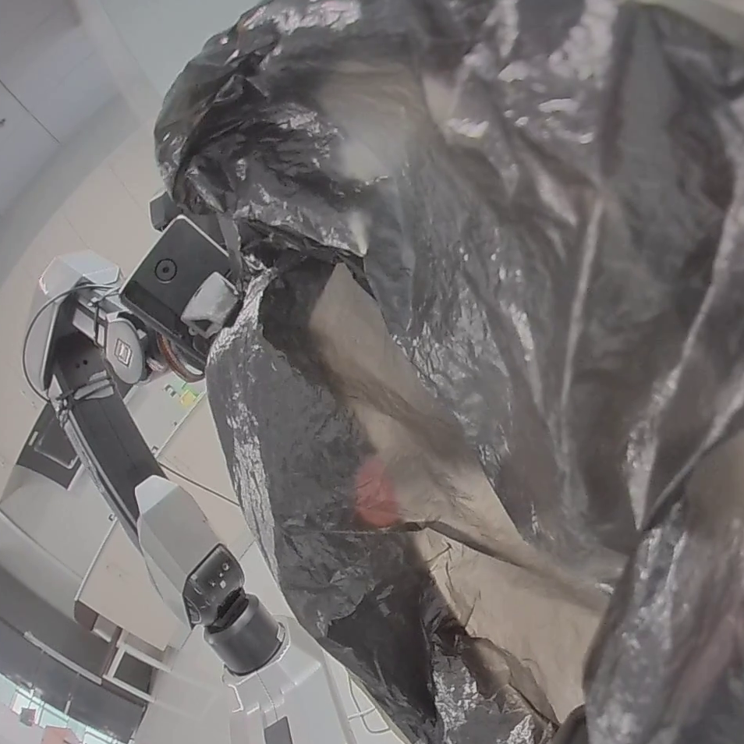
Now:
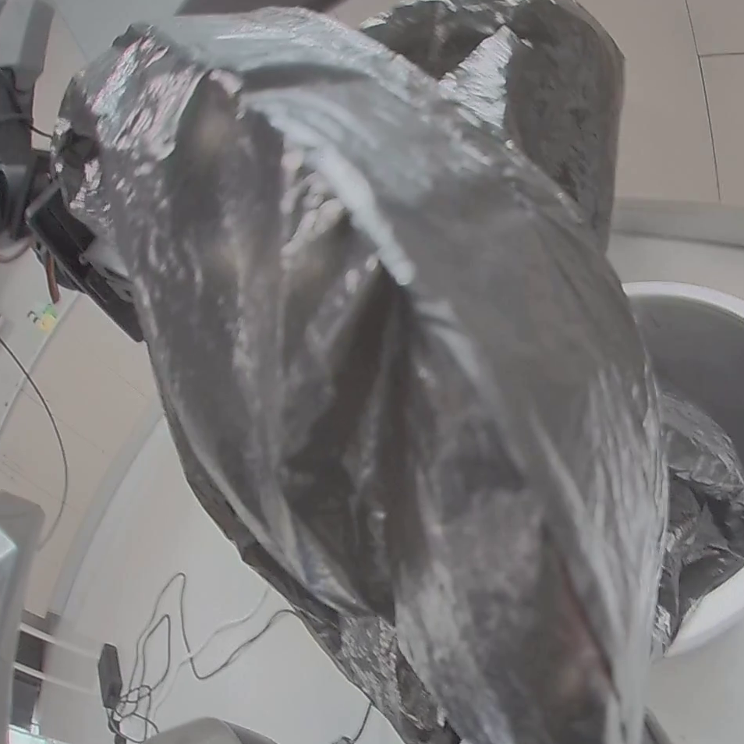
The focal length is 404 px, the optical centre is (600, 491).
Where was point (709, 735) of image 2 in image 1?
out of view
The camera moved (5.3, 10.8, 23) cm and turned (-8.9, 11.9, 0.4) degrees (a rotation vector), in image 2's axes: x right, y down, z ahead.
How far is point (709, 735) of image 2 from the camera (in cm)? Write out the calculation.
In image 1: out of view, so can't triangulate
Estimated depth ≈ 31.8 cm
